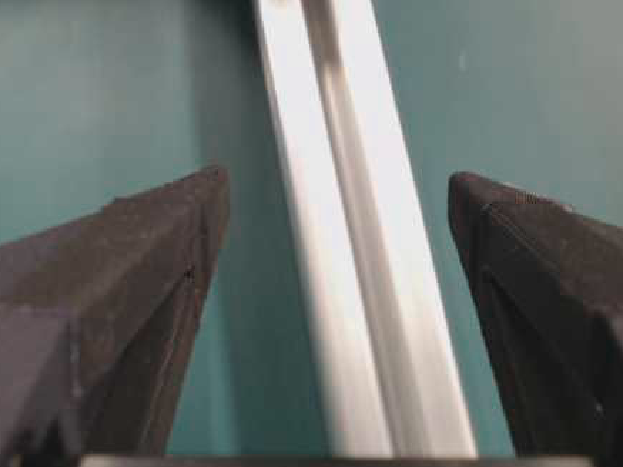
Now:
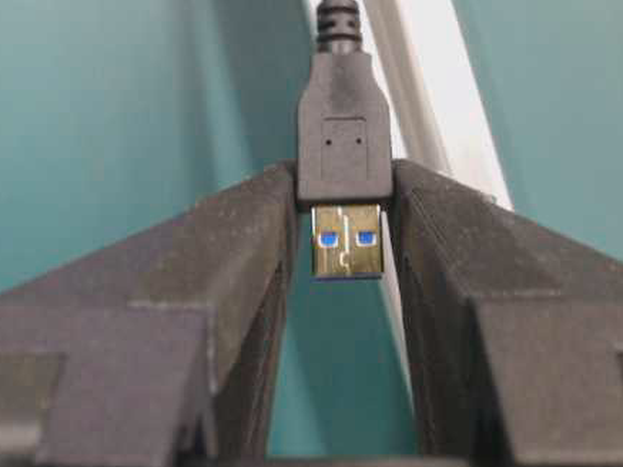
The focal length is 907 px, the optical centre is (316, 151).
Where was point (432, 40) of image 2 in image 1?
[403, 243]
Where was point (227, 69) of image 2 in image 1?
hidden
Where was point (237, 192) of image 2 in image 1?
on the gripper
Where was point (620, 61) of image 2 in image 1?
hidden
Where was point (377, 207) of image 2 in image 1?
moved
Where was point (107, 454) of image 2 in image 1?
on the gripper
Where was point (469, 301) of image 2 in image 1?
on the gripper
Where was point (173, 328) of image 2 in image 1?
on the gripper
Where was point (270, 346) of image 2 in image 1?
on the gripper
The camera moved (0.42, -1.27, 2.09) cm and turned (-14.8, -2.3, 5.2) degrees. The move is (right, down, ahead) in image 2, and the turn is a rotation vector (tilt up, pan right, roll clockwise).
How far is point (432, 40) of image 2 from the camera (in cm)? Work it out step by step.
In image 1: (403, 243)
Lens distortion: small
Corrected for the turn = (403, 243) rotated by (14.8, 2.3, -5.2) degrees = (438, -3)
Disparity in y = -3 - 40 = -43 px
Pixels from centre = -3 - 151 = -154 px
Depth = (focal length * move down - pixels from centre * move ahead) / disparity = (907 * (-1.27) - (-154) * 2.09) / (-43) = (-1151.89 - (-321.86)) / (-43) = -830.03 / (-43) = 19.3 cm
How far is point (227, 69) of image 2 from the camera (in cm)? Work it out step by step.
In image 1: hidden, so can't triangulate
Estimated depth ≈ 22.1 cm
